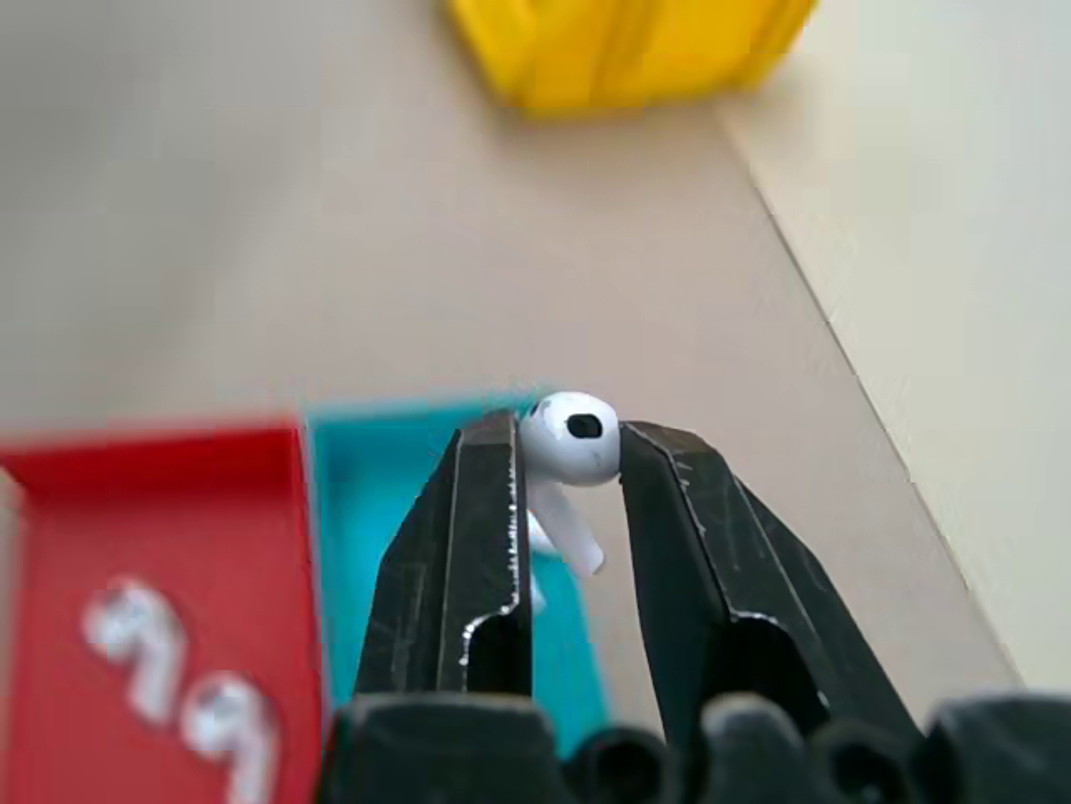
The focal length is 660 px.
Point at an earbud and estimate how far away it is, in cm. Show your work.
Position in the image: (131, 627)
Opposite edges: (106, 591), (177, 695)
Size in the image = √((177 - 106)² + (695 - 591)²) = 126 px
Physical size ≈ 3.2 cm
Distance from the camera = focal length × physical size / size in the image = 660 × 3.2 / 126 = 16.8 cm
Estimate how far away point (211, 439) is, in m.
0.166
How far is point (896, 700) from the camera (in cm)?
5.7
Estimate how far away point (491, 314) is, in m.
0.226
